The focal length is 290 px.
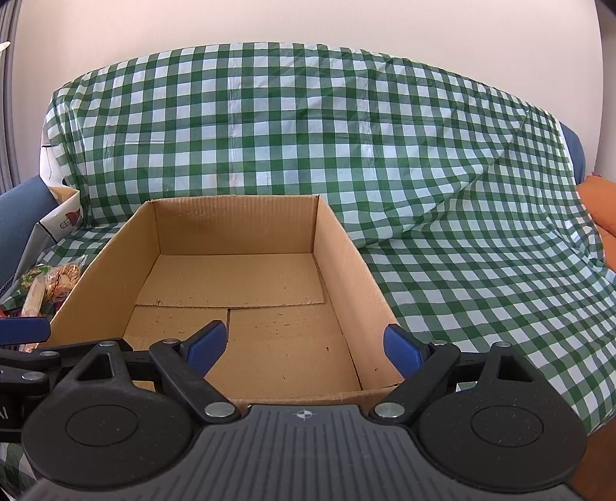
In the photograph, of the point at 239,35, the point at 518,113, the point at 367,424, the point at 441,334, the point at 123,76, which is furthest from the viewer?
the point at 518,113

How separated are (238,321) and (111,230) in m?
0.47

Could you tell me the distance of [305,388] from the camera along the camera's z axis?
0.27 metres

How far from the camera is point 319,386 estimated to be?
26.6 centimetres

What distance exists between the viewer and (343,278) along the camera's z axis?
13.09 inches

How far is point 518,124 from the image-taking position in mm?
682

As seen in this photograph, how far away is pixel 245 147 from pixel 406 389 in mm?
641

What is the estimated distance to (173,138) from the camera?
1.894 ft

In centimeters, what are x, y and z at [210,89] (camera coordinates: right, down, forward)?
(-22.0, -39.2, 56.1)

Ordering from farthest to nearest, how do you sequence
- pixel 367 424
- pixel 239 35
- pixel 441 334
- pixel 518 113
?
pixel 518 113
pixel 239 35
pixel 441 334
pixel 367 424

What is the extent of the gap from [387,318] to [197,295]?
0.911ft

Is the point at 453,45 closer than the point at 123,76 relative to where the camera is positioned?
No

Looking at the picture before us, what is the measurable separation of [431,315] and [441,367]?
1.229ft

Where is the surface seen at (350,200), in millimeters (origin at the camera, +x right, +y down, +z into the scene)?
(101, -131, 635)

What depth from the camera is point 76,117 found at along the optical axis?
46.8 cm

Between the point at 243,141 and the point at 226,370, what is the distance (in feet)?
1.68

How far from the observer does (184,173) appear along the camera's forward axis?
58.6 cm

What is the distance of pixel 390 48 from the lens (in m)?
0.67

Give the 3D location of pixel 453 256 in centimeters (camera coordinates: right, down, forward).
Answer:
(32.4, -0.7, 57.1)

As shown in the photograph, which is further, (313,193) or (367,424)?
(313,193)

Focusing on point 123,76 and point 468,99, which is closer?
point 123,76

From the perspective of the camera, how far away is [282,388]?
0.871 feet

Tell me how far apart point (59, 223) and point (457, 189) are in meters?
0.94
